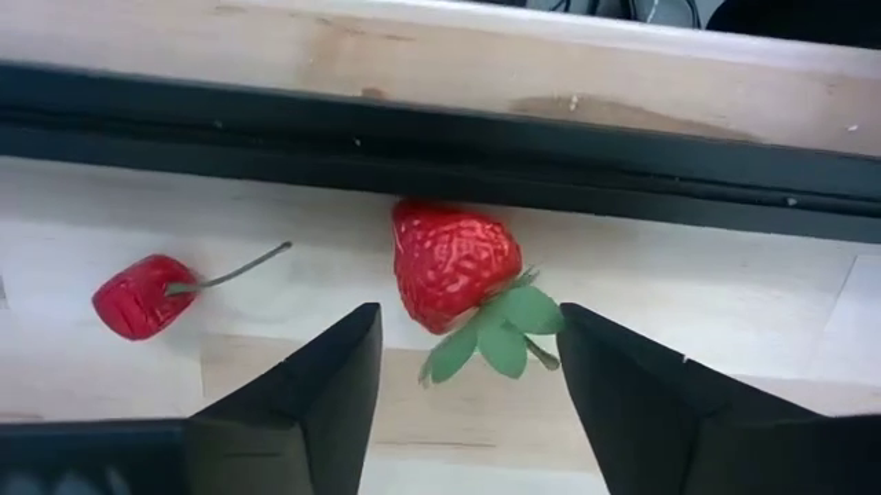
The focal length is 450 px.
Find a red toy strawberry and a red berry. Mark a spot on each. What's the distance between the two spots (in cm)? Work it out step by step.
Red toy strawberry: pixel (478, 304), depth ≈ 10.6 cm
Red berry: pixel (457, 249), depth ≈ 10.2 cm
Offset in the image plane ≈ 1.4 cm
Depth offset = 10.6 − 10.2 = 0.4 cm
Total distance = √(offset in the image plane² + depth offset²) = √(1.4² + 0.4²) = 1.5 cm
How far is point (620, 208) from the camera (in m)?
0.107
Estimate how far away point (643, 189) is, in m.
0.106
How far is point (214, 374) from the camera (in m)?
0.142
